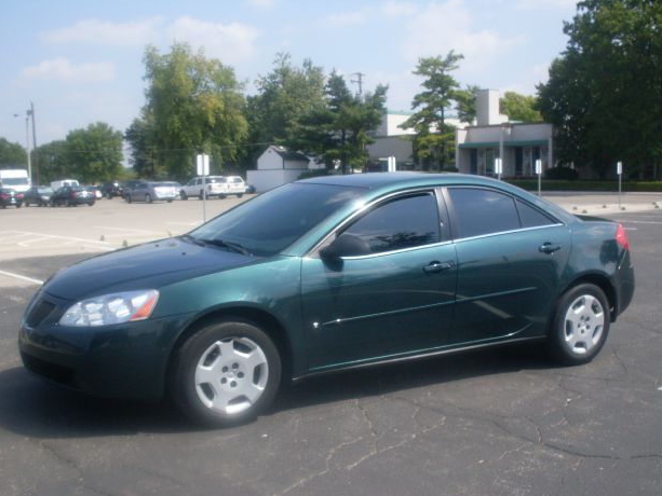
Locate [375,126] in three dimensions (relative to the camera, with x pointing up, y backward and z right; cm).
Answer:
(916, -5920, 334)

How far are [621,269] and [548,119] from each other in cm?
5448

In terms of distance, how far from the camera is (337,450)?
4584 mm

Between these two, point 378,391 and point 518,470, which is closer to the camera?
point 518,470

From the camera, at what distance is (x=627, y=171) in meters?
51.8

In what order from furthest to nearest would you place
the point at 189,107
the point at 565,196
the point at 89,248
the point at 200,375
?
the point at 189,107, the point at 565,196, the point at 89,248, the point at 200,375

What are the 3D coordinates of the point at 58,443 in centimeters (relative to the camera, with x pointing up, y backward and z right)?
(-116, -464, -161)

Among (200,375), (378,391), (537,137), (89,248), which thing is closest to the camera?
(200,375)

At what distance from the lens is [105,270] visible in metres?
5.18

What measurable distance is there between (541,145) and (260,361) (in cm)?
5584

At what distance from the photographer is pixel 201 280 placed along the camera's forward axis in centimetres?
484

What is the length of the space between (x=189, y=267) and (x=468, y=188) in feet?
7.53

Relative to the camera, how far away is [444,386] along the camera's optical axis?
19.3 feet

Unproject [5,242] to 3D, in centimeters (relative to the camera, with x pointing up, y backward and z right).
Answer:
(16, -2064, -857)

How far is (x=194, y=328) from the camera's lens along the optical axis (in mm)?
4820

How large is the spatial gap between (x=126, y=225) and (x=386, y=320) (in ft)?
74.6

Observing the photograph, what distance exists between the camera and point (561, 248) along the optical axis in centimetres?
623

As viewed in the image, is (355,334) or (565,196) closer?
(355,334)

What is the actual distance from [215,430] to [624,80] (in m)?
50.7

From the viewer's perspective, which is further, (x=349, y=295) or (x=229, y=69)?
(x=229, y=69)

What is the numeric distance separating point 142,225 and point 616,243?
21.9m

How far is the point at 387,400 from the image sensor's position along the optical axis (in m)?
5.52

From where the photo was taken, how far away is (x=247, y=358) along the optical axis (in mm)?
4954
